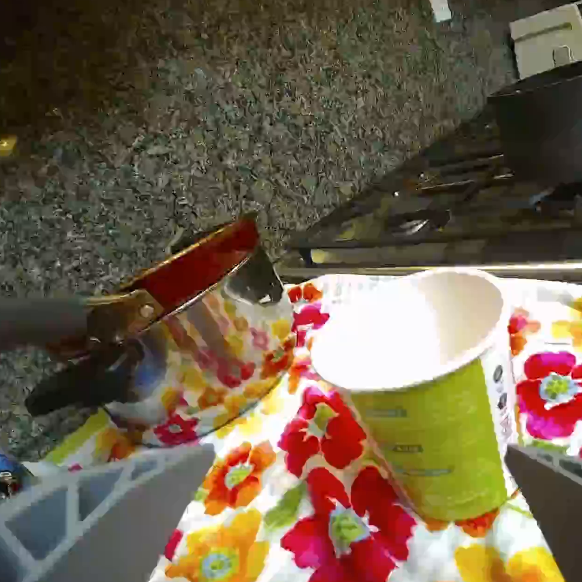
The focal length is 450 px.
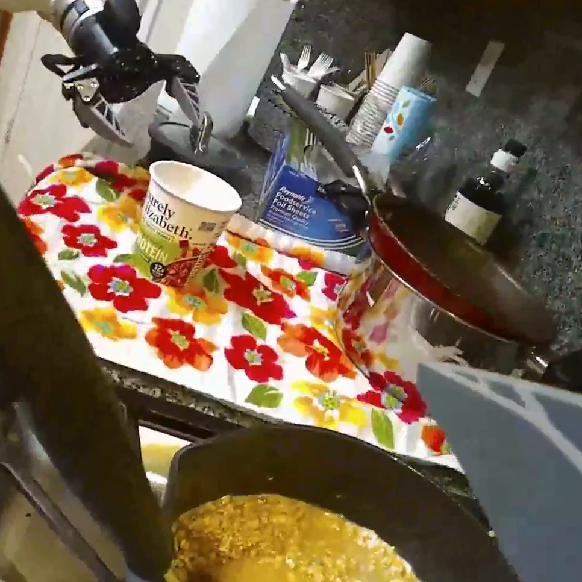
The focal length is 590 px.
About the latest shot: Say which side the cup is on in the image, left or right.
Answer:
Left
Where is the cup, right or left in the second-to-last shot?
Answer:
Right
